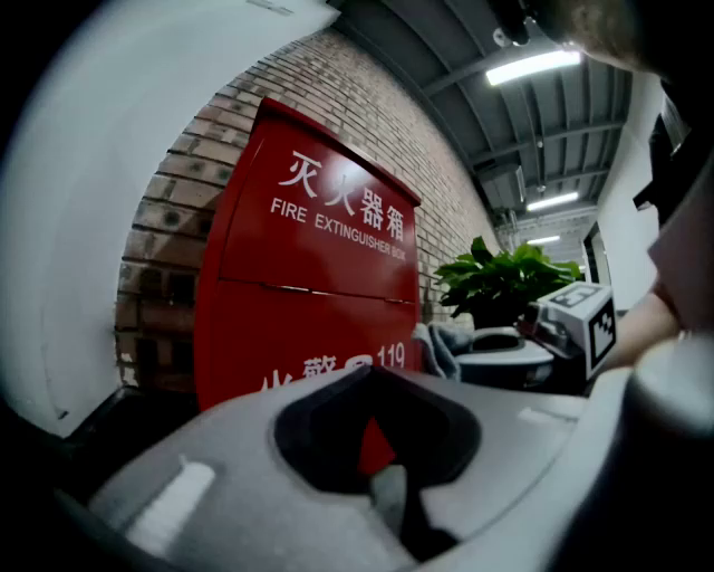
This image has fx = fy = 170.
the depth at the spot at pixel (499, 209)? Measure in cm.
290.1 cm
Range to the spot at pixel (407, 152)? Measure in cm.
80.9 cm
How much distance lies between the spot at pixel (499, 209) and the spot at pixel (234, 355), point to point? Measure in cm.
442.6 cm
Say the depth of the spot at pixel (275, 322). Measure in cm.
14.8 cm
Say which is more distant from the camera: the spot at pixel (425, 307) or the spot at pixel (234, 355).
The spot at pixel (425, 307)
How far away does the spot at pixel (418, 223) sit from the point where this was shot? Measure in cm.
76.4 cm
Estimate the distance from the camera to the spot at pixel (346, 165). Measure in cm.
22.9 cm
